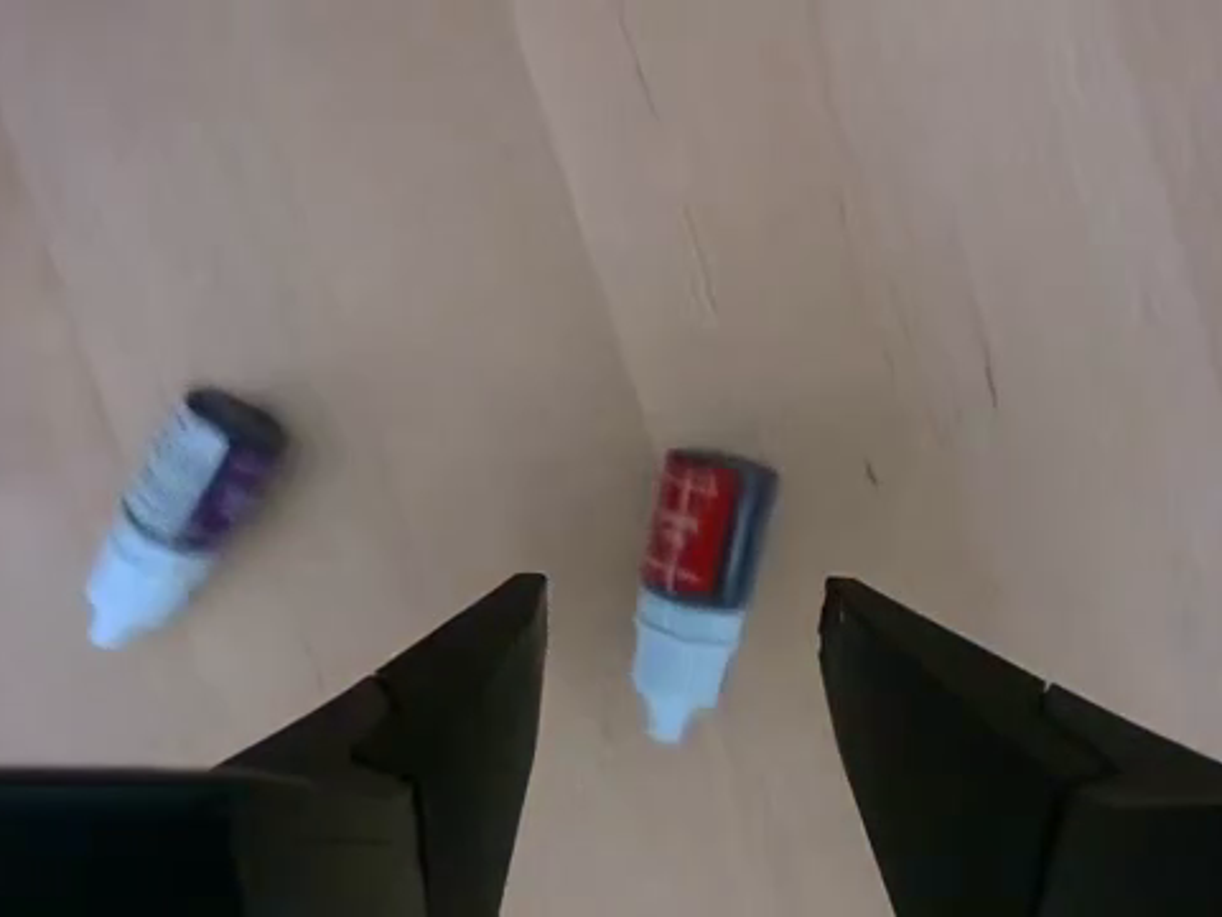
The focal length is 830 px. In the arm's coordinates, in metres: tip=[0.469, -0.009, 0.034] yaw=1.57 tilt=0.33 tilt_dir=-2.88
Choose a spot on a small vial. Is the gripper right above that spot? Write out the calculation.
Small vial: pixel (197, 487)
Going straight down, the gripper lands at: (680, 579)
Offset right in the image ≈ -0.082 m
Offset up in the image ≈ 0.015 m
Image right, in the arm's axes = (cos(yaw), sin(yaw)) = (cos(1.57), sin(1.57)) = (0.001, 1.000)
Image up, in the arm's axes = (-sin(yaw), cos(yaw)) = (-1.000, 0.001)
Move = offset right × image right + offset up × image up = -0.082 × (0.001, 1.000) + 0.015 × (-1.000, 0.001) = (-0.015, -0.082) m
Goal = tip + move = (0.469, -0.009) + (-0.015, -0.082) = (0.454, -0.091) m
Length of the move = √((-0.015)² + (-0.082)²) = 0.083 m
Lined up (within 0.02 m)? 0.083 ≥ 0.02, so no
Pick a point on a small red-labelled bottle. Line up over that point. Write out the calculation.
Small red-labelled bottle: pixel (716, 487)
Going straight down, the gripper lands at: (680, 579)
Offset right in the image ≈ 0.006 m
Offset up in the image ≈ 0.015 m
Image right, in the arm's axes = (cos(yaw), sin(yaw)) = (cos(1.57), sin(1.57)) = (0.001, 1.000)
Image up, in the arm's axes = (-sin(yaw), cos(yaw)) = (-1.000, 0.001)
Move = offset right × image right + offset up × image up = 0.006 × (0.001, 1.000) + 0.015 × (-1.000, 0.001) = (-0.015, 0.006) m
Goal = tip + move = (0.469, -0.009) + (-0.015, 0.006) = (0.454, -0.003) m
Length of the move = √((-0.015)² + 0.006²) = 0.016 m
Lined up before moving (within 0.02 m)? 0.016 < 0.02, so yes
